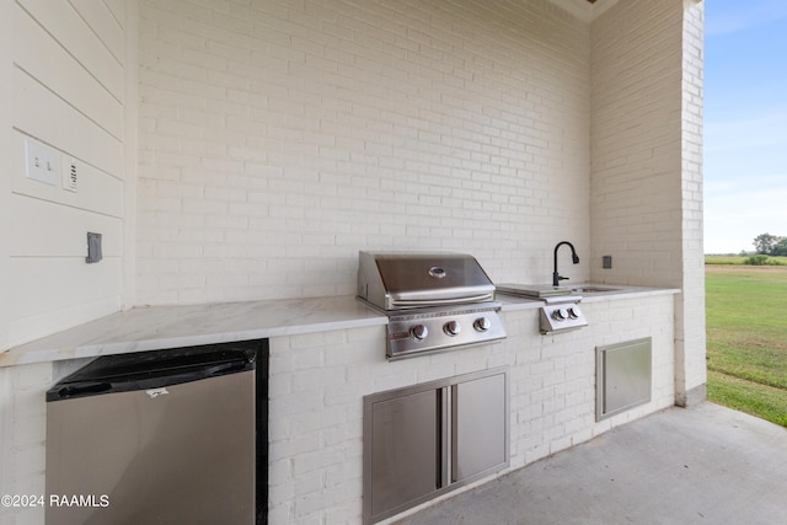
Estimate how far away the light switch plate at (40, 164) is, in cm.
110.1
